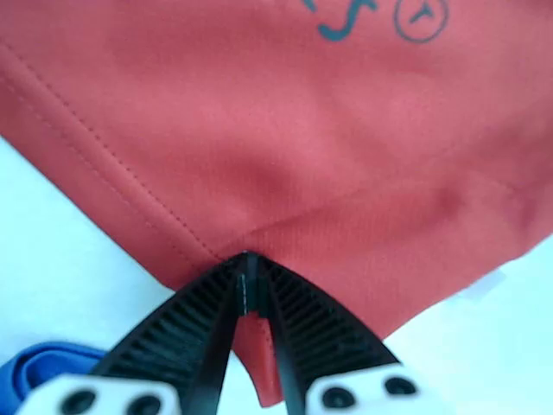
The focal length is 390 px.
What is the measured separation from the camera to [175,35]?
0.110m

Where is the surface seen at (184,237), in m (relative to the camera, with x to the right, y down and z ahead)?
(-0.030, 0.010, 0.126)

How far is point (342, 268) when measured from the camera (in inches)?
5.71

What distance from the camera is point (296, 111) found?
125mm

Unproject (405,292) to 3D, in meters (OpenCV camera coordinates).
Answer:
(0.050, 0.033, 0.151)

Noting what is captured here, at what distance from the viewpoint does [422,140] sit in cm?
14.1

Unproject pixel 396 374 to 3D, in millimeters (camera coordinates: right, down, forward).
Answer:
(24, 33, 78)

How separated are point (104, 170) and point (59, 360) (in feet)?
0.236

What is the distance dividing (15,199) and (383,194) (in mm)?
120

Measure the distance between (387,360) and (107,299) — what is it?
0.097 metres

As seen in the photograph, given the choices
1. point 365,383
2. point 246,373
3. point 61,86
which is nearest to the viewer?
point 365,383

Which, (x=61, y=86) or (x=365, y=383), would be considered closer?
(x=365, y=383)

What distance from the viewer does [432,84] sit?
13.6 cm

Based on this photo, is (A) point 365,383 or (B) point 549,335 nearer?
(A) point 365,383

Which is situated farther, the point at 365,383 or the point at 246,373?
the point at 246,373

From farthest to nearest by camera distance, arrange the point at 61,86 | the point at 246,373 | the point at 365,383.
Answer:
the point at 246,373 → the point at 61,86 → the point at 365,383

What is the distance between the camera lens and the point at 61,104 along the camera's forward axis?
0.358 ft

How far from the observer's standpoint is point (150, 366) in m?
0.081

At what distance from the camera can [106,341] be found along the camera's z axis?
0.141 m

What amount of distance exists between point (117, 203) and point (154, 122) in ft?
0.090

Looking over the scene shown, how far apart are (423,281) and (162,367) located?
0.354 feet

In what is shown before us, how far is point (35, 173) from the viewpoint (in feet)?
0.379

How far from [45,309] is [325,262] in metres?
0.098
